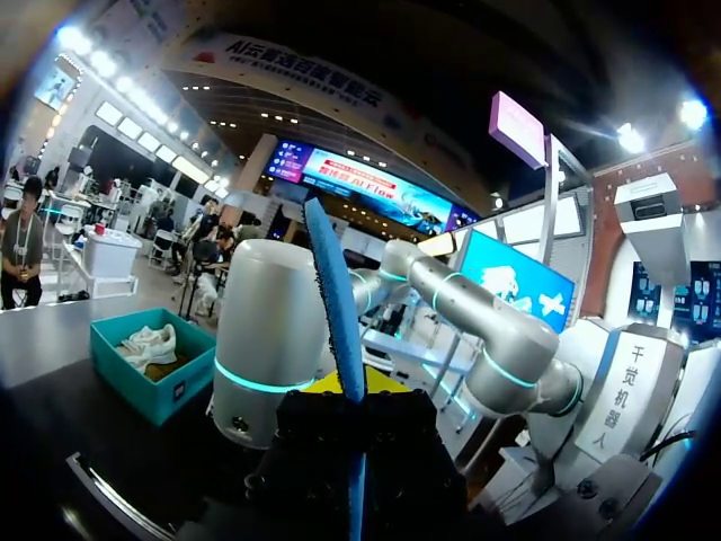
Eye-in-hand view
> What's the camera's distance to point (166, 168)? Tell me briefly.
Point (166, 168) lies at roughly 407 cm from the camera.
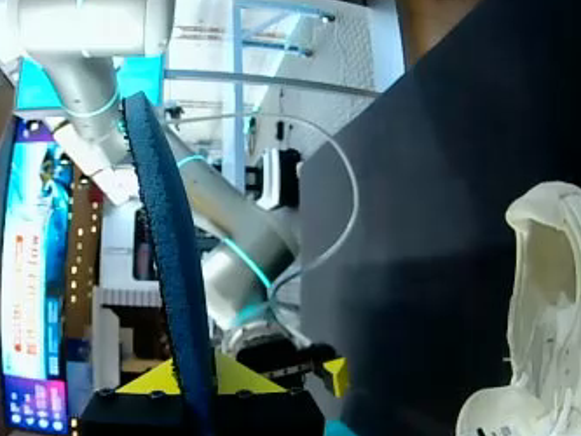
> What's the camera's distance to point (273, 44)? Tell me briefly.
Point (273, 44) lies at roughly 308 cm from the camera.
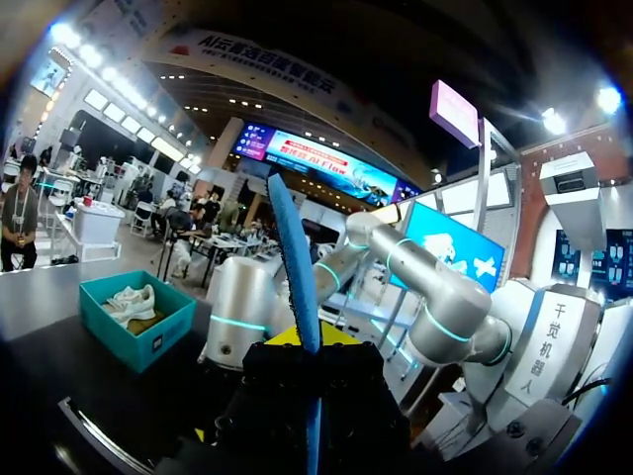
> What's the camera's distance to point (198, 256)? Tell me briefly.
Point (198, 256) lies at roughly 300 cm from the camera.
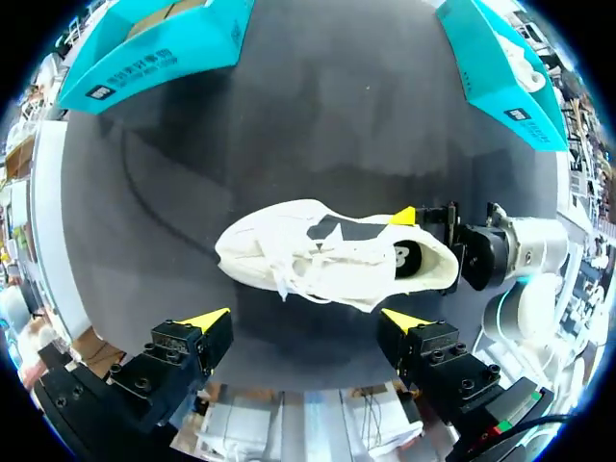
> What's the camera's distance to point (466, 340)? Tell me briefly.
Point (466, 340) lies at roughly 37 cm from the camera.
